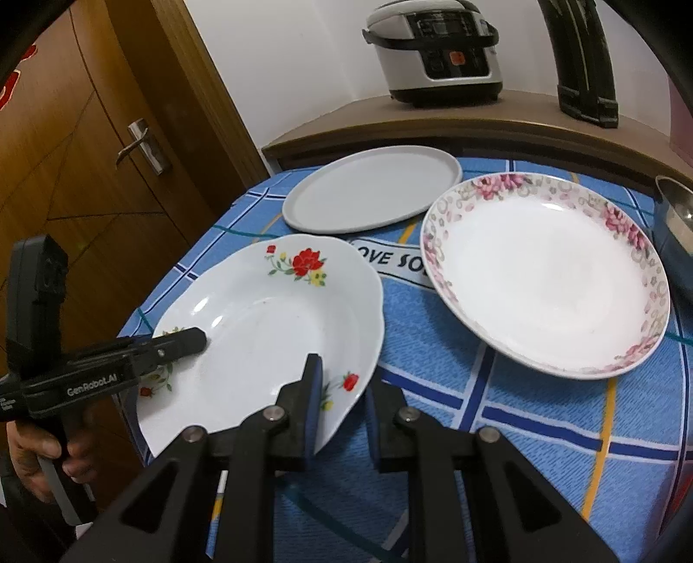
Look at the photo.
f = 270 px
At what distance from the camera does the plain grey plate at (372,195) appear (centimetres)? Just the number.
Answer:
26
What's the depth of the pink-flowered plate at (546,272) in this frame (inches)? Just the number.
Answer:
5
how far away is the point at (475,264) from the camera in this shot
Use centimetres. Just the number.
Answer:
15
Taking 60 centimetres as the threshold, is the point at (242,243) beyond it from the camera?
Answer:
No
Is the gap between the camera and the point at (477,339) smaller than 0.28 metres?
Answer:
Yes
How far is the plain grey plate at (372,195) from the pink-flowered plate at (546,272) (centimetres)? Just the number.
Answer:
18
